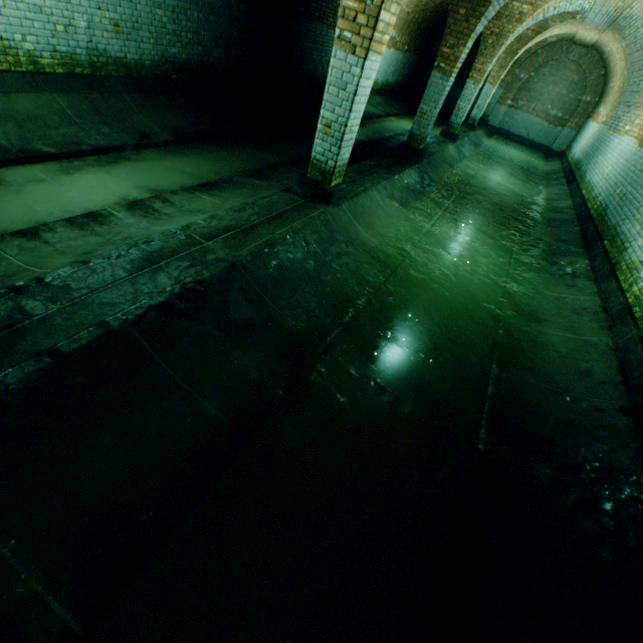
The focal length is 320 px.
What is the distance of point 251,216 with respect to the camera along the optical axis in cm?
413

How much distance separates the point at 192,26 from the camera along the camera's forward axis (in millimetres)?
6883

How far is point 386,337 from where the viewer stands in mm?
3873

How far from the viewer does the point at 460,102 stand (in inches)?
454

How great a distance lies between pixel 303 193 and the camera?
5.05 m

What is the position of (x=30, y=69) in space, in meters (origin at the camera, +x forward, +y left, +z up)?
(5.12, 4.63, 4.01)

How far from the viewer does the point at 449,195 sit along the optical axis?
8258 mm

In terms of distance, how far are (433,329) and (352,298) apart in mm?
1176

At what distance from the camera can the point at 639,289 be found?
4.64m

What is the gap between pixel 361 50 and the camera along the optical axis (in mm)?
3816

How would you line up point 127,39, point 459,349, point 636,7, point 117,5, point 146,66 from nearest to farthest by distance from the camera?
point 459,349, point 117,5, point 127,39, point 146,66, point 636,7

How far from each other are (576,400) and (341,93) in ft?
15.2

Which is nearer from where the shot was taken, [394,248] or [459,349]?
[459,349]

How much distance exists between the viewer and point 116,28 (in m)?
5.78

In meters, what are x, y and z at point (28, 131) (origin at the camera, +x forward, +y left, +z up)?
(4.82, 4.39, 2.86)

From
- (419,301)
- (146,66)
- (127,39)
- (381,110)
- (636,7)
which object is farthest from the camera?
(381,110)

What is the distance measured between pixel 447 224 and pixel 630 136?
21.4 feet

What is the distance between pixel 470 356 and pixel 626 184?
22.5 ft

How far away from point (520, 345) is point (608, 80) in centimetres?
1887

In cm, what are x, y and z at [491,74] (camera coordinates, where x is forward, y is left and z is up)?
(1440, -763, 1105)

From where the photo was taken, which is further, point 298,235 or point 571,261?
point 571,261

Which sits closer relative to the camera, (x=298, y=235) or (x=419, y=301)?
(x=298, y=235)

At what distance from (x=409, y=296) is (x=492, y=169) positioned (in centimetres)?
1140
